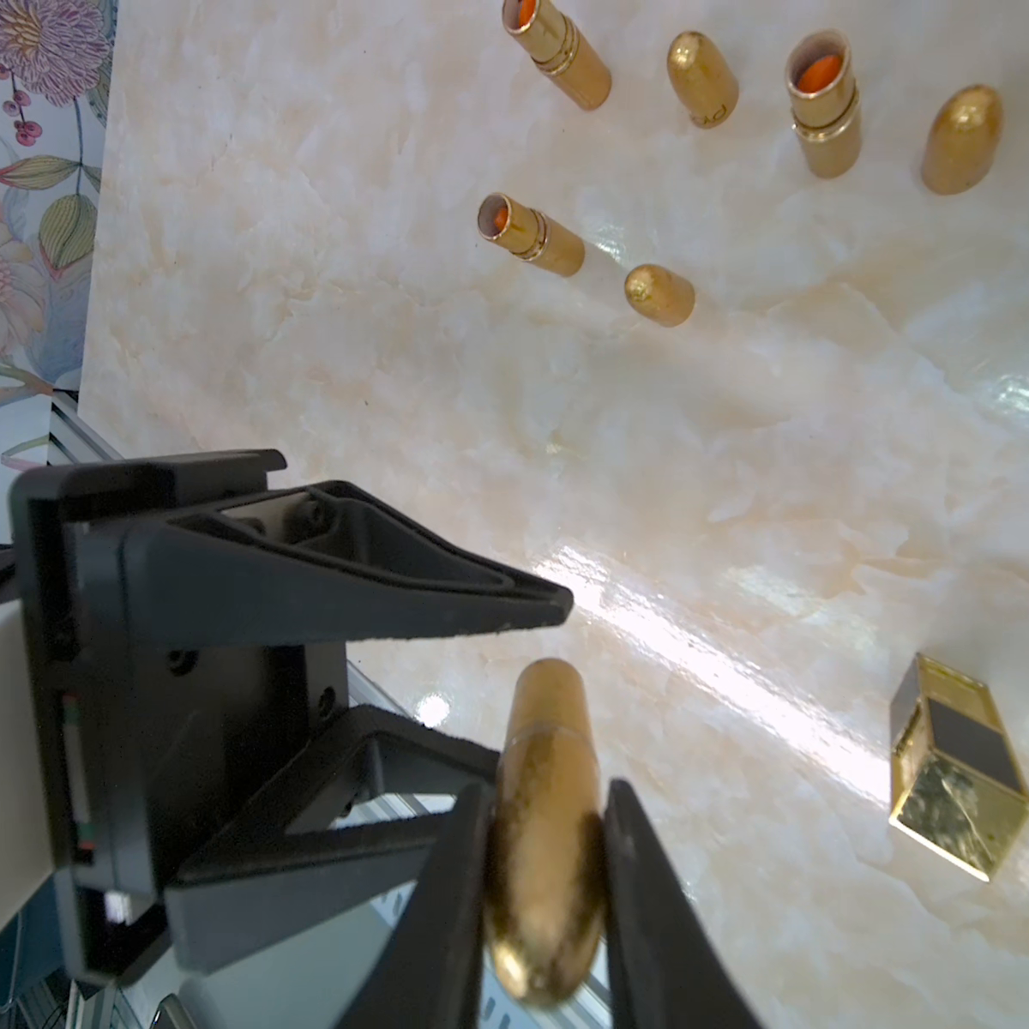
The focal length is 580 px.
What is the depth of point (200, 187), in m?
0.410
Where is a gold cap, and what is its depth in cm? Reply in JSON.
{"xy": [966, 130], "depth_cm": 16.1}
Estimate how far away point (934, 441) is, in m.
0.198
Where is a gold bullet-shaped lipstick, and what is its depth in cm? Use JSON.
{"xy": [543, 887], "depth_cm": 7.6}
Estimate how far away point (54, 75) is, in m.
0.476
